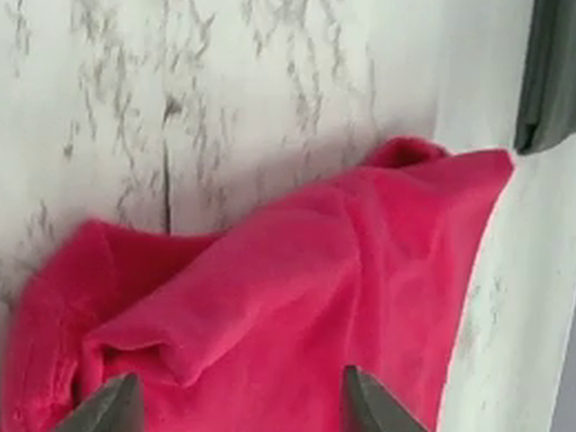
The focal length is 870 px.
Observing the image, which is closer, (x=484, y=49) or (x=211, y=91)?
(x=211, y=91)

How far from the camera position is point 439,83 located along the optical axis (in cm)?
37.4

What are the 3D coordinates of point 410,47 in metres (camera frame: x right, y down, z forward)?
(0.047, -0.064, 0.343)

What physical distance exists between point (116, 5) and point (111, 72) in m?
0.015

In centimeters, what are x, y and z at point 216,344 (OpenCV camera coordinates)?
(-1.7, 3.0, 20.0)

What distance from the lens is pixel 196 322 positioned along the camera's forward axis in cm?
19.8

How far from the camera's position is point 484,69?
41.4 cm

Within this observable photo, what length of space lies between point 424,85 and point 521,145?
0.136 meters

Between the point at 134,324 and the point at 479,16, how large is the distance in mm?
265

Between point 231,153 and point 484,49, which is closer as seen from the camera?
point 231,153

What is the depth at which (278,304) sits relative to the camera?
230 mm

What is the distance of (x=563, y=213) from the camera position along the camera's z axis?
1.995 ft

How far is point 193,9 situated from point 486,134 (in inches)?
9.55

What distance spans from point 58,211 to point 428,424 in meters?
0.211

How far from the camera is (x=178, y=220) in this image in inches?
9.45

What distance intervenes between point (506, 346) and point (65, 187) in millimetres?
418

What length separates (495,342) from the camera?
0.533 metres

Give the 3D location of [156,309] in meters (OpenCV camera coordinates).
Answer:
(-0.030, 0.021, 0.195)

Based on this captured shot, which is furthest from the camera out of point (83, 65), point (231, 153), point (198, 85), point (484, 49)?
point (484, 49)

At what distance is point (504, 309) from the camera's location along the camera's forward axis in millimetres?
535

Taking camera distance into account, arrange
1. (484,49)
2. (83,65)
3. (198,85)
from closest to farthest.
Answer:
1. (83,65)
2. (198,85)
3. (484,49)

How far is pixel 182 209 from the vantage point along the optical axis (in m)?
0.240
